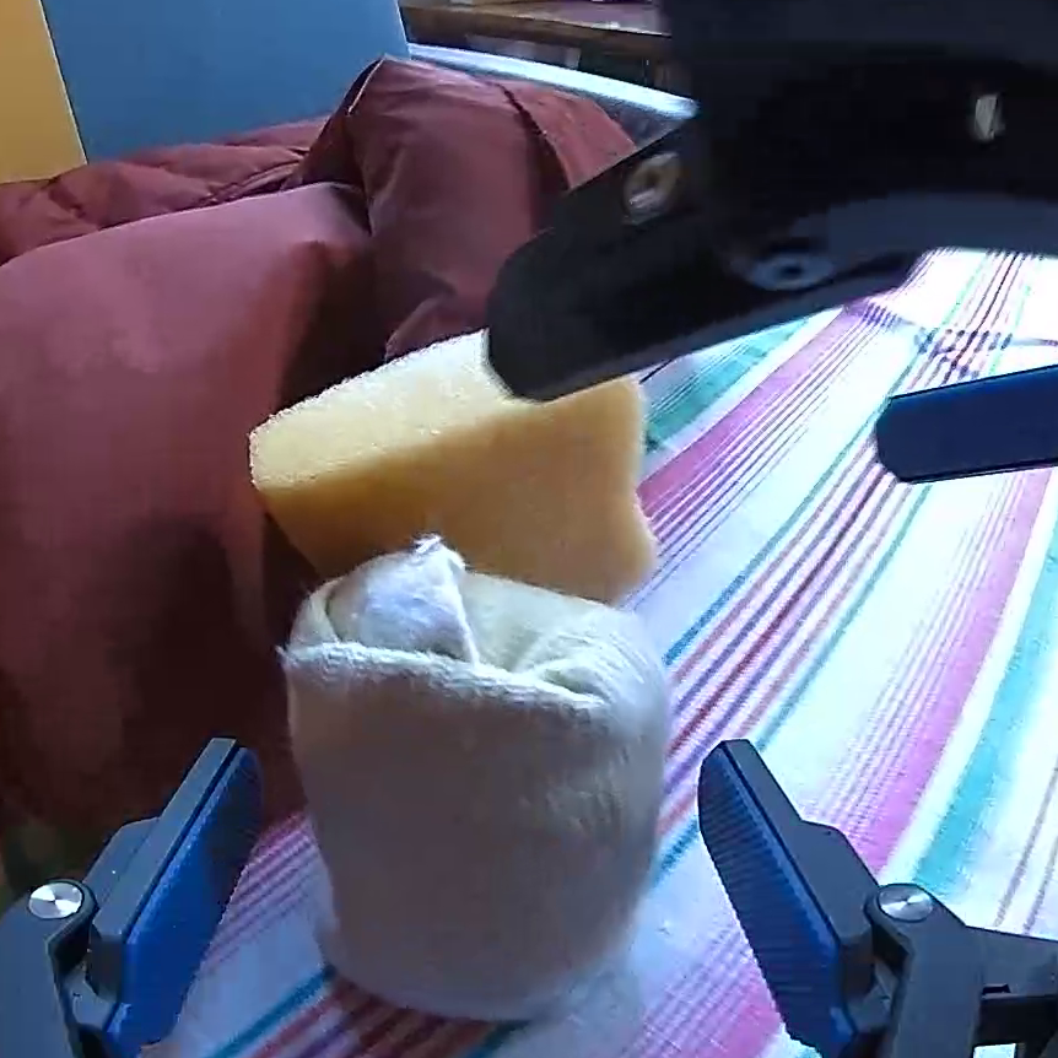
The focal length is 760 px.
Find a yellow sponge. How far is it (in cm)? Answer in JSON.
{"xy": [416, 448], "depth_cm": 11.3}
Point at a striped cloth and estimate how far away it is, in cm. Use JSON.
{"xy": [1050, 692], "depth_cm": 15.9}
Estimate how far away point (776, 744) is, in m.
0.157
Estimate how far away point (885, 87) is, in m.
0.034
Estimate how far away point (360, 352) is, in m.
0.181
